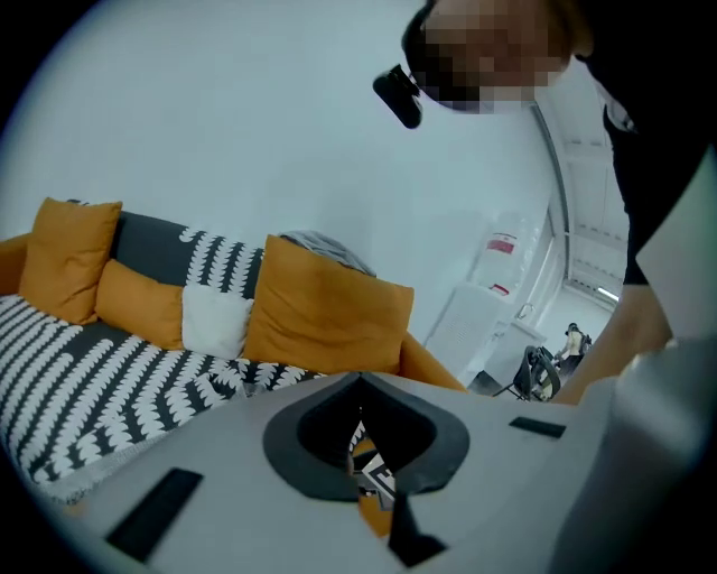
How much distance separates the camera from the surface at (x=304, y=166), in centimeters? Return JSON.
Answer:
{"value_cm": 44.3}
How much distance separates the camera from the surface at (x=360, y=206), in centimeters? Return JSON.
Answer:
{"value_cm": 54.6}
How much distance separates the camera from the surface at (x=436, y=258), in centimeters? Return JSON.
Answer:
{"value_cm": 74.8}
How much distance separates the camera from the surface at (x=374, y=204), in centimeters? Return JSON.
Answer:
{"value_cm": 56.3}
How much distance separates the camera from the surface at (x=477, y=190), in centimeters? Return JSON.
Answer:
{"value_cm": 72.0}
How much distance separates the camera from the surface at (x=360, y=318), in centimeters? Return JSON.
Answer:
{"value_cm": 46.5}
